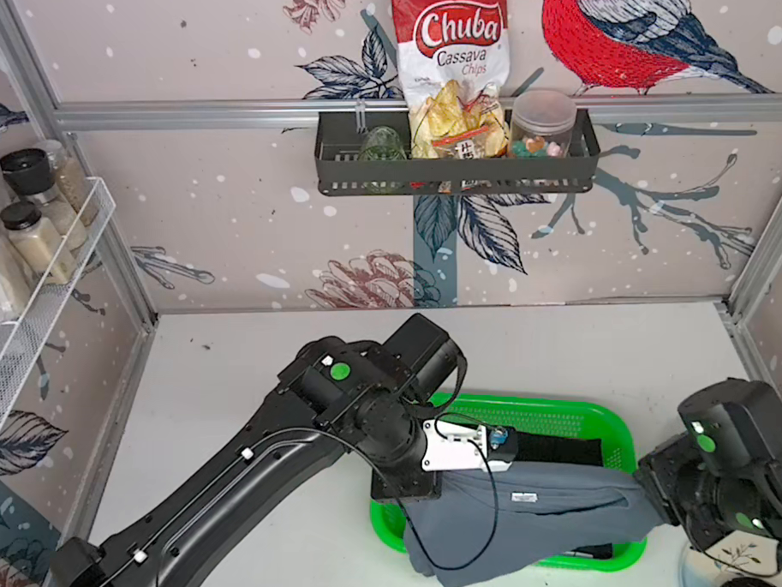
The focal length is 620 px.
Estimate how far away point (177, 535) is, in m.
0.43
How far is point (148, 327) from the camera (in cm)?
126.5
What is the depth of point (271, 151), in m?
1.03
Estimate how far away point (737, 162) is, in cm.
106.6
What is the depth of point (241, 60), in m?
0.92
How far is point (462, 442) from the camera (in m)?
0.60
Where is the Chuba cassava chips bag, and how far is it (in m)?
(451, 27), 0.798 m
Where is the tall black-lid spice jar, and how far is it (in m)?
(29, 170), 0.793 m
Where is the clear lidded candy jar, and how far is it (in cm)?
(542, 118), 83.3 cm
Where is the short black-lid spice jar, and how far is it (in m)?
(32, 234), 0.767 m
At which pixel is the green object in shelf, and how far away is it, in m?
(380, 147), 0.955 m
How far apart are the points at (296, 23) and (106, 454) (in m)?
0.77
